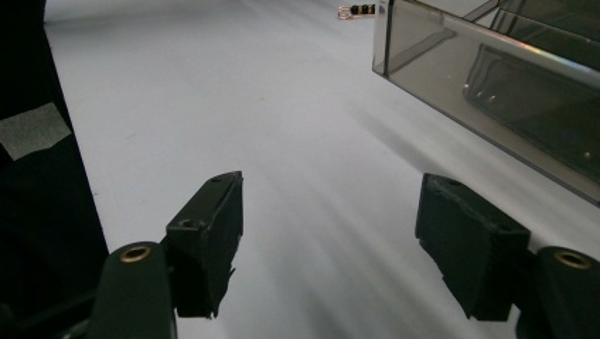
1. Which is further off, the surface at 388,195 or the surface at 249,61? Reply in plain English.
The surface at 249,61 is the more distant one.
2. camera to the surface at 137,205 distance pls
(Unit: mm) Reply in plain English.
Estimated at 166 mm.
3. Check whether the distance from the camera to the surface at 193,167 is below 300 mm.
yep
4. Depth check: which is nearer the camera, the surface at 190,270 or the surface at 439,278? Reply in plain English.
The surface at 190,270, by the look of it.
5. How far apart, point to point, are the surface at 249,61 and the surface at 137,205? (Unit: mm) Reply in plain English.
It's about 141 mm.
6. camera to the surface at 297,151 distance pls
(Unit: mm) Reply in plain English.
Its depth is about 181 mm.
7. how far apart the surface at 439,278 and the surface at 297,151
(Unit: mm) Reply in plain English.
97 mm
